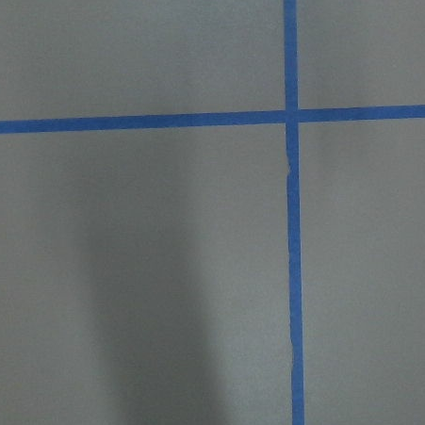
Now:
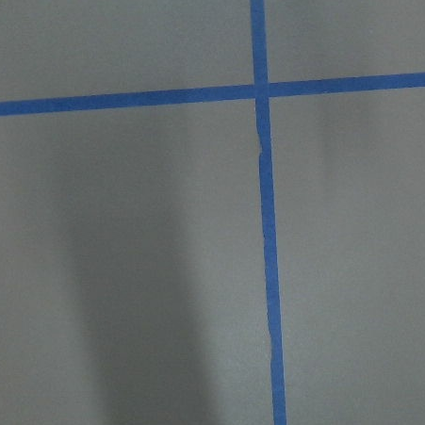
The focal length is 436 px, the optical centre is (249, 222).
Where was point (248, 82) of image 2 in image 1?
[279, 108]
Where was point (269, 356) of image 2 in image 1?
[290, 365]
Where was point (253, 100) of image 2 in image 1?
[283, 124]
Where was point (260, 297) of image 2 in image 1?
[283, 308]
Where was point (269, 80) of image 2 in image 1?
[300, 107]
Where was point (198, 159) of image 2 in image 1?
[230, 177]
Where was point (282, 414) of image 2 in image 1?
[300, 421]
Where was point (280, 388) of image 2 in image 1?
[299, 396]
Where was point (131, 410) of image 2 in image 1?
[157, 413]
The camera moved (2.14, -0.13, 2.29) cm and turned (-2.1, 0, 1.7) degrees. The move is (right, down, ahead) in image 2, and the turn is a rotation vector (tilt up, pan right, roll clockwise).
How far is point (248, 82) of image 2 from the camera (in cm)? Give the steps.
Match in image 1: (279, 108)
Lens distortion: small
Without the rotation = (279, 108) rotated by (2.1, 0, -1.7) degrees = (276, 90)
Disparity in x = 276 - 248 = 28 px
Pixels from centre = 276 - 249 = 27 px
Depth = (focal length · move right - pixels from centre · move ahead) / disparity = (436 · 2.14 - 27 · 2.29) / 28 = (933.04 - 61.83) / 28 = 871.21 / 28 = 31.1 cm
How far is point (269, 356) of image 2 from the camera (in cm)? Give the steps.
Match in image 1: (290, 365)
Lens distortion: small
Without the rotation = (290, 365) rotated by (2.1, 0, -1.7) degrees = (293, 346)
Disparity in x = 293 - 269 = 24 px
Pixels from centre = 293 - 249 = 44 px
Depth = (focal length · move right - pixels from centre · move ahead) / disparity = (436 · 2.14 - 44 · 2.29) / 24 = (933.04 - 100.76) / 24 = 832.28 / 24 = 34.7 cm
